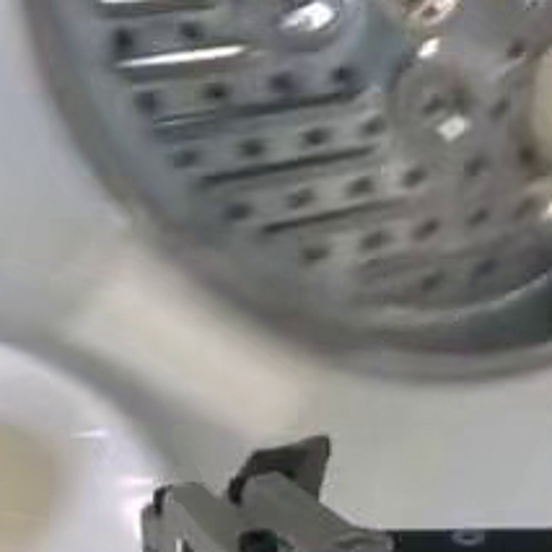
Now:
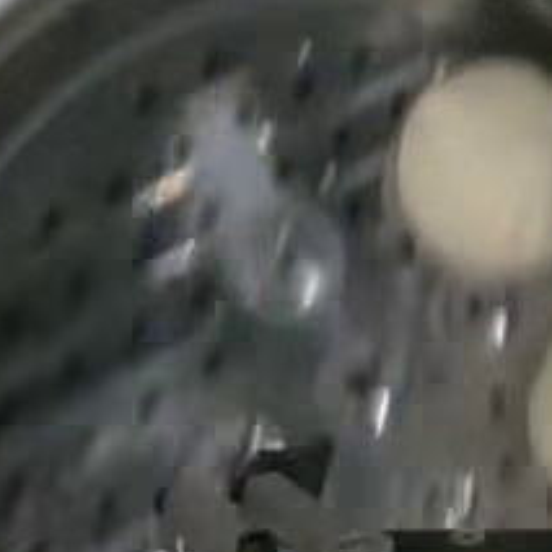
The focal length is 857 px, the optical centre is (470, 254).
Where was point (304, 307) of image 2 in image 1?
out of view
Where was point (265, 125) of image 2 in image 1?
out of view
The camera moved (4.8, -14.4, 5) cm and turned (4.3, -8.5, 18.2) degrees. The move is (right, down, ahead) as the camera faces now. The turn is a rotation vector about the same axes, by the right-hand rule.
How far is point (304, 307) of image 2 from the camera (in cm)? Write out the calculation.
Same point in image 1: out of view, so can't triangulate
Depth ≈ 30.7 cm
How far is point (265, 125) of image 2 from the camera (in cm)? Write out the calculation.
Same point in image 1: out of view, so can't triangulate
Depth ≈ 30.9 cm
